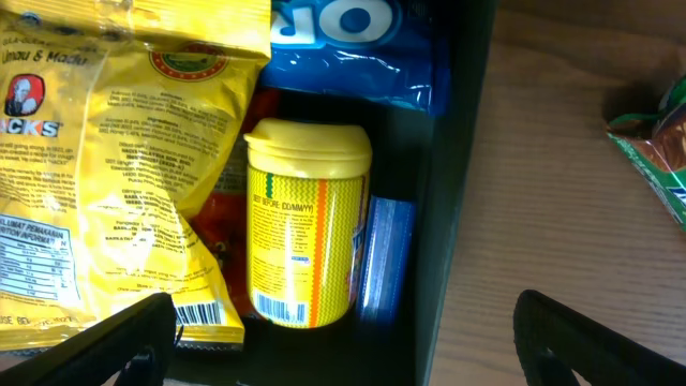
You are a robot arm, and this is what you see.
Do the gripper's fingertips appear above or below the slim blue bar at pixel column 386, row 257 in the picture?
Below

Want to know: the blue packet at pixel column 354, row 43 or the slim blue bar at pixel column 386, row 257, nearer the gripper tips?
The slim blue bar

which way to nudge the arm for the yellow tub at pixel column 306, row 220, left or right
Left

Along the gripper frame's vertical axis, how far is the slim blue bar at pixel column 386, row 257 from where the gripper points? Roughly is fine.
2 cm down

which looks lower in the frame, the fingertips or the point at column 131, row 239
The fingertips

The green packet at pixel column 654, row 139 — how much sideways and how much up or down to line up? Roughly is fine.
14 cm to the right, 3 cm up

